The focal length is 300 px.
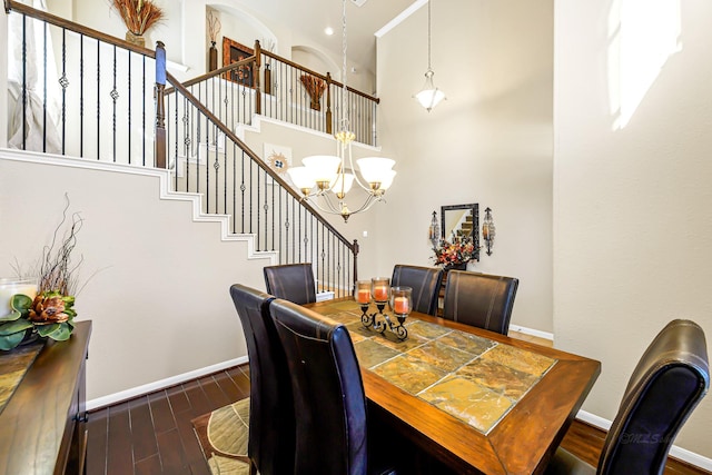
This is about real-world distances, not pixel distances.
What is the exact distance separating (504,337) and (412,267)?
94cm

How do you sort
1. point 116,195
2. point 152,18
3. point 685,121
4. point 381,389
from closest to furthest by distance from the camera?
point 381,389
point 685,121
point 116,195
point 152,18

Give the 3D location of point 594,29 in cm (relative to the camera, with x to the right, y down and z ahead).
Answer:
(163, -142, 204)

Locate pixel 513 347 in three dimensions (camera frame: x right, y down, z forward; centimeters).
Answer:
(79, 55, 149)

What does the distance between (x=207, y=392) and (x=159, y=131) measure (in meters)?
2.19

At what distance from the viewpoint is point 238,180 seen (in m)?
4.23

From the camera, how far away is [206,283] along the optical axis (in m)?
2.62

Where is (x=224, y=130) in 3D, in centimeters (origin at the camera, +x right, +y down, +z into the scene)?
(-126, -102, 285)

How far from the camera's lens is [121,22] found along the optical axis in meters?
4.27

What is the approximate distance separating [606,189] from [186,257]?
3166mm

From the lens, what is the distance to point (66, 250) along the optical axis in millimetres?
2014

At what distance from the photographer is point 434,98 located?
3912mm

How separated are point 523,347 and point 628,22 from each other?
85.0 inches

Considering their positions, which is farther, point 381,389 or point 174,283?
point 174,283

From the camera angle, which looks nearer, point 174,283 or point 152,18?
point 174,283

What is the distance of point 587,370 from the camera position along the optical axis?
1.23 m

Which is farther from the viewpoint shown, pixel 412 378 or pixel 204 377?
pixel 204 377

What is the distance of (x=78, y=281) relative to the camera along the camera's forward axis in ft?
6.77

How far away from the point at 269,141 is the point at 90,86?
2.35 metres

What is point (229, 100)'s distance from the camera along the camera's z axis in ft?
15.3

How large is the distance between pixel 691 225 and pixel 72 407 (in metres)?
2.94

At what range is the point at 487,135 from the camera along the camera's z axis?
4.06 m

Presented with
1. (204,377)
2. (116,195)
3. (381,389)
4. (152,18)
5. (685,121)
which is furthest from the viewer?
(152,18)
